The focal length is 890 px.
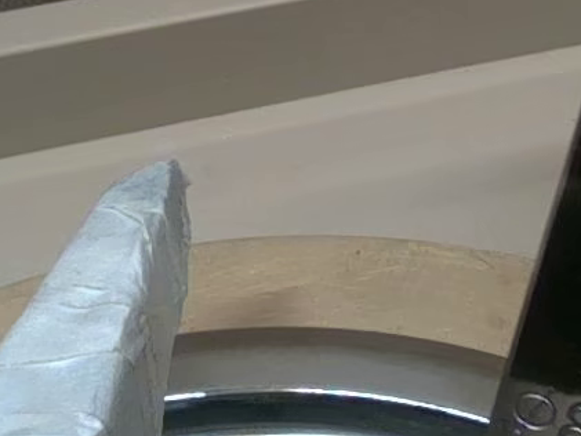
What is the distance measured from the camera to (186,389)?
0.15 m

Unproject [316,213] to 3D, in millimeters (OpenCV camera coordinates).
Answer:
(6, -1, 182)

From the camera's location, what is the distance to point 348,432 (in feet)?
0.47

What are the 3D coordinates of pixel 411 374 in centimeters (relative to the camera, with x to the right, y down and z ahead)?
(2.0, 2.6, 14.4)

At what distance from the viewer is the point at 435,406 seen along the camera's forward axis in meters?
0.14

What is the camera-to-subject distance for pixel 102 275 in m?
0.10

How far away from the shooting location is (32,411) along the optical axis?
0.272 feet

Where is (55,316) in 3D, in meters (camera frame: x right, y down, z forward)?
(-0.024, 0.010, 0.095)

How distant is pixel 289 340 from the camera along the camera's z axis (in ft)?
0.50

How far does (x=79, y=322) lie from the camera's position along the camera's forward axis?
0.308 ft

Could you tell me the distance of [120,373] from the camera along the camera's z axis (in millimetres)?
88

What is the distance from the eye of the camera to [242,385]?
147 mm
